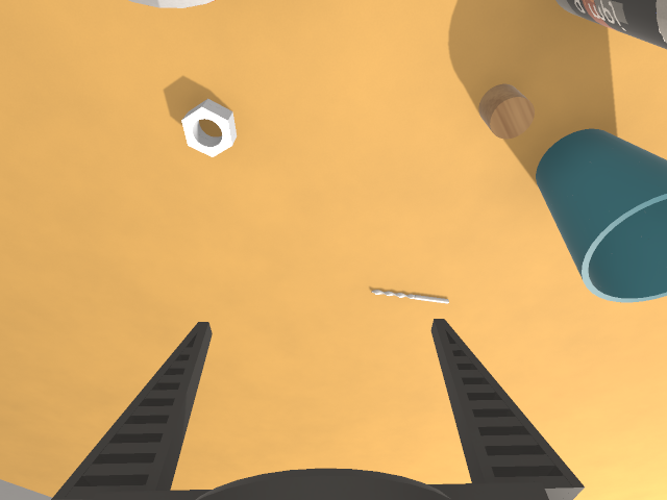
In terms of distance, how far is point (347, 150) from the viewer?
242mm

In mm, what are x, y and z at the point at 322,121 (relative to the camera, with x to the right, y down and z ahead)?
(-6, -75, 230)

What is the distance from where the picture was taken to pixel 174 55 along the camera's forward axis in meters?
0.21

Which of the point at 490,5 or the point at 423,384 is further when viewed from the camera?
the point at 423,384

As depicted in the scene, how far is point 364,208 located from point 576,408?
0.37 metres

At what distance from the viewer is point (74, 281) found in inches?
12.39

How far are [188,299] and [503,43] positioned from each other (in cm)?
28.5

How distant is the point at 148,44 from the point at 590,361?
44.5cm

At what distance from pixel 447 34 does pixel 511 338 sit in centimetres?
26.8

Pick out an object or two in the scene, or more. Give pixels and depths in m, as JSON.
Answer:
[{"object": "nut", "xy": [205, 140], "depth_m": 0.230}, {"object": "cup", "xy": [598, 199], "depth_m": 0.185}, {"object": "cylinder", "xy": [505, 111], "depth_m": 0.205}]

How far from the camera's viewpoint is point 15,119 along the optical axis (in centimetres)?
23.0

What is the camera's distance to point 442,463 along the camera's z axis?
530 millimetres

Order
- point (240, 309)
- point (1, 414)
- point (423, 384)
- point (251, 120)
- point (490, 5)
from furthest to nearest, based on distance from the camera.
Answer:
point (1, 414) → point (423, 384) → point (240, 309) → point (251, 120) → point (490, 5)

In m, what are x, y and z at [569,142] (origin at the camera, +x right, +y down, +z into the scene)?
(0.137, -0.063, 0.228)

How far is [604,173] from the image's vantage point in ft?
0.63

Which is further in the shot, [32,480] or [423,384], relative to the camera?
[32,480]

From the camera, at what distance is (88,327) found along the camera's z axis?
0.35m

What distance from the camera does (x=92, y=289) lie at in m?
0.32
